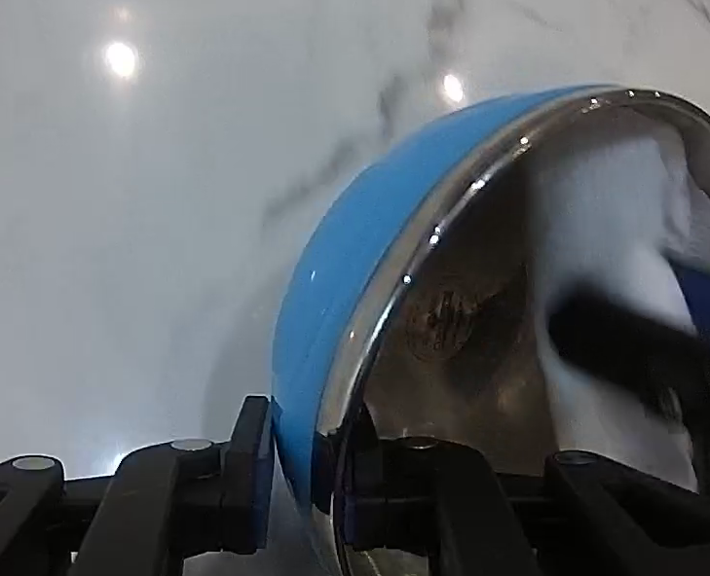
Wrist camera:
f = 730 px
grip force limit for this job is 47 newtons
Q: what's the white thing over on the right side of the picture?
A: a white cloth, it looks like
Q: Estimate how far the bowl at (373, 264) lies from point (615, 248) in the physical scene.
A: Straight line: 6.4 centimeters.
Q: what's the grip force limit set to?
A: 47 newtons
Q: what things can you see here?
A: a blue bowl with a shiny metal inside, a white cloth, black gripper parts and a white marbled surface.
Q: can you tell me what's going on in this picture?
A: a black gripper is holding the rim of a blue metal bowl on a shiny marbled surface, while something dark and blurry is by a white cloth at the bowl's right side.
